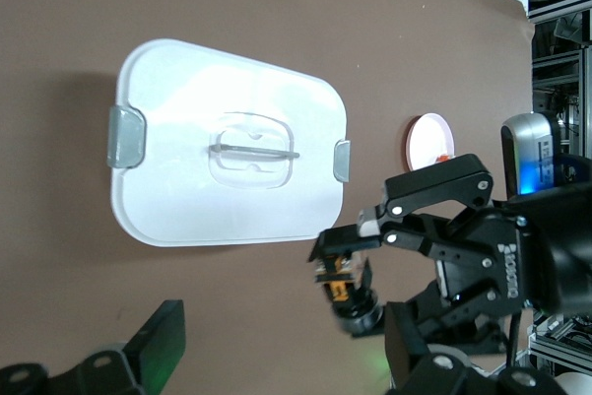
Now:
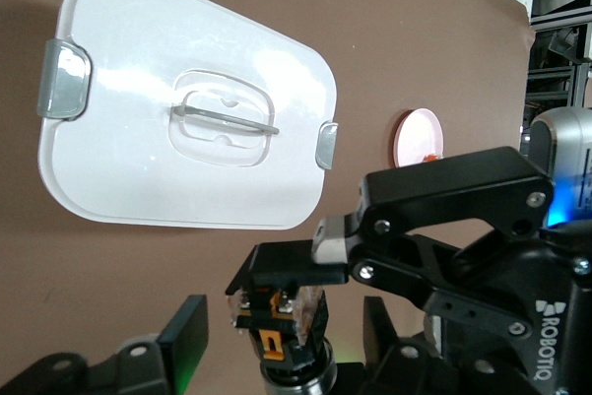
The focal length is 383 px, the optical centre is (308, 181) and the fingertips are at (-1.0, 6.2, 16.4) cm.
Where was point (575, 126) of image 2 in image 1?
[527, 127]
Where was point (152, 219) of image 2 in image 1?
[202, 240]
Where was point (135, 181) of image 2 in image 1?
[186, 210]
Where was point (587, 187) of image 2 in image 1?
[544, 168]
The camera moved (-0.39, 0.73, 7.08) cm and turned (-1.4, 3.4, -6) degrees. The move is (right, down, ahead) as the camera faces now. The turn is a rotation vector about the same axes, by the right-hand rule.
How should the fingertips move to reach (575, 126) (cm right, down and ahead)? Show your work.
Match in image 1: (527, 127)
Lens distortion: small
Corrected for the turn = (527, 127) rotated by (1.4, -3.4, 6) degrees = (503, 141)
Parallax in x = 503 − 575 = -72 px
Pixels from centre = 503 − 308 = 195 px
Depth = (focal length × move right − pixels from centre × move ahead) / parallax = (383 × (-0.39) − 195 × 7.08) / (-72) = (-149.37 − 1380.6) / (-72) = -1529.97 / (-72) = 21.2 cm
Right of the camera ≈ 15.0 cm
Down from the camera ≈ -3.1 cm
Offset = (right, down, depth) − fingertips = (15.0, -3.1, 21.2) − (-1.0, 6.2, 16.4) = (16.0, -9.3, 4.8) cm
Would the fingertips close on that exact spot? no
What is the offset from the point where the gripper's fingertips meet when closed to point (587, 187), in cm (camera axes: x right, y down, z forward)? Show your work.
Match in image 1: (544, 168)
Lens distortion: small
Corrected for the turn = (544, 168) rotated by (1.4, -3.4, 6) degrees = (514, 182)
Parallax in x = 514 − 587 = -73 px
Pixels from centre = 514 − 308 = 206 px
Depth = (focal length × move right − pixels from centre × move ahead) / parallax = (383 × (-0.39) − 206 × 7.08) / (-73) = (-149.37 − 1458.48) / (-73) = -1607.85 / (-73) = 22.0 cm
Right of the camera ≈ 16.2 cm
Down from the camera ≈ 0.4 cm
Offset = (right, down, depth) − fingertips = (16.2, 0.4, 22.0) − (-1.0, 6.2, 16.4) = (17.2, -5.8, 5.6) cm
Would the fingertips close on that exact spot? no
